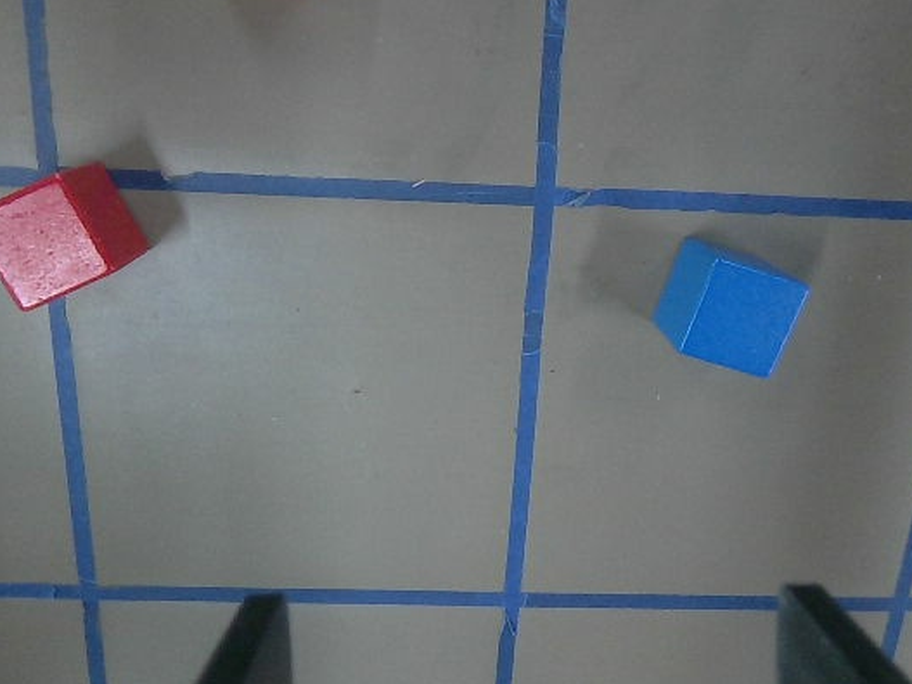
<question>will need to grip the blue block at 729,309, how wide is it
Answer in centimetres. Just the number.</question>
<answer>6.6</answer>
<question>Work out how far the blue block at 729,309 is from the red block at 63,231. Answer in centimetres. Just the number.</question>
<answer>30.3</answer>
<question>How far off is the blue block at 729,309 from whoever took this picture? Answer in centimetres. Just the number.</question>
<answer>37.4</answer>
